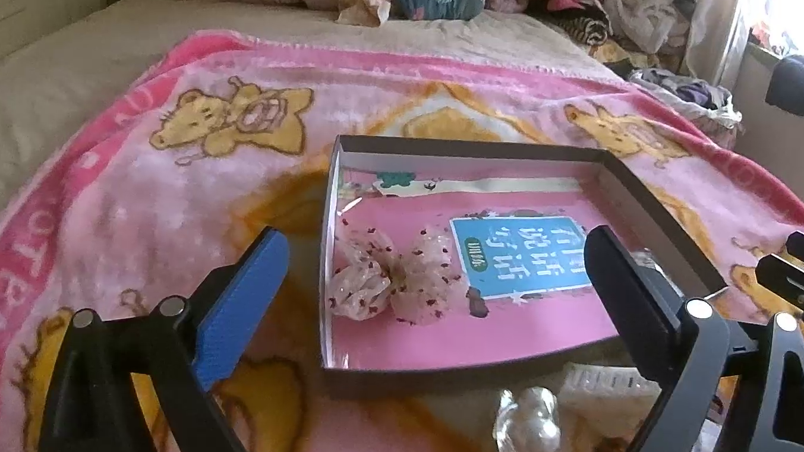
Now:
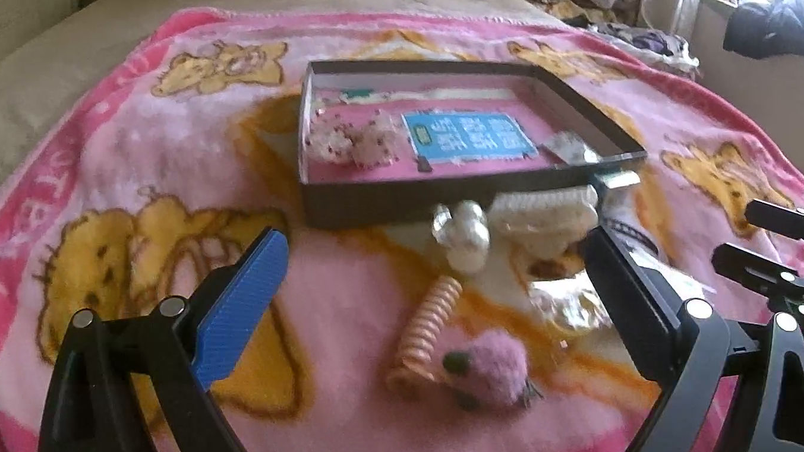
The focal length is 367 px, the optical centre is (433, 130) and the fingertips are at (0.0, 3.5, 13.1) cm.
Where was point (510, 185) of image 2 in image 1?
[585, 356]
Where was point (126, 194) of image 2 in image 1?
[108, 296]
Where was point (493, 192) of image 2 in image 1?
[564, 364]
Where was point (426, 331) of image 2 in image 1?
out of view
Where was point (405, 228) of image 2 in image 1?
[452, 400]
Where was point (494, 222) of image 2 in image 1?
[563, 403]
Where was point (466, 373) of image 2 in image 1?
out of view
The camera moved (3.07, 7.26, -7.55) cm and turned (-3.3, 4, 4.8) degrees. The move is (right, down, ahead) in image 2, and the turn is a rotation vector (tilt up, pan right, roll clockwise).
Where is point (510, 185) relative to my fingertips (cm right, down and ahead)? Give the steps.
Same point in image 1: (585, 356)
Lens distortion: too large to triangulate
Depth by eye ≈ 25.8 cm
Right of the camera ≈ 5.6 cm
Down from the camera ≈ 4.0 cm
From the fingertips = (right, down, depth) - fingertips = (5.6, 4.0, 25.8) - (0.0, 3.5, 13.1) = (5.6, 0.5, 12.7) cm
Would closing now pinch that exact spot? no
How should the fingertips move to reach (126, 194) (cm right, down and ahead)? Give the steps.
Same point in image 1: (108, 296)
Lens distortion: too large to triangulate
Depth by eye ≈ 21.7 cm
Right of the camera ≈ -25.0 cm
Down from the camera ≈ 5.2 cm
From the fingertips = (right, down, depth) - fingertips = (-25.0, 5.2, 21.7) - (0.0, 3.5, 13.1) = (-25.0, 1.7, 8.6) cm
Would closing now pinch that exact spot? no
